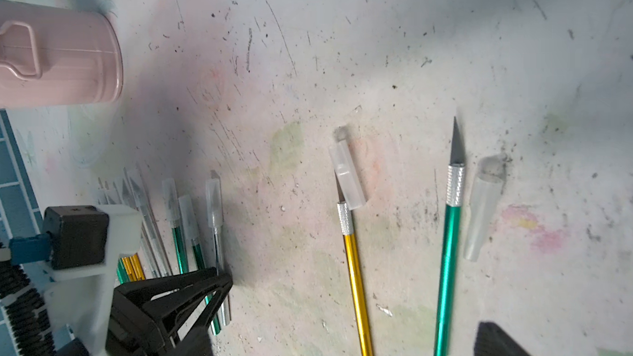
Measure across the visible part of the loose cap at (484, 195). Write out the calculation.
True span: about 5.1 cm
Edges: (467, 258), (496, 154)
Apparent span = sqrt((496 - 467)^2 + (258 - 154)^2) = 108 px
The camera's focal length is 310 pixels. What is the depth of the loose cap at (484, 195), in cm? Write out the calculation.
Distance = focal length * true span / apparent span = 310 * 5.1 / 108 = 14.6 cm
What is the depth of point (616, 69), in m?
0.121
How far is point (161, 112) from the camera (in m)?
0.309
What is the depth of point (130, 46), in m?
0.316
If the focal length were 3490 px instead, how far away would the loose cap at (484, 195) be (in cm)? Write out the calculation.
Distance = focal length * true span / apparent span = 3490 * 5.1 / 108 = 164.8 cm
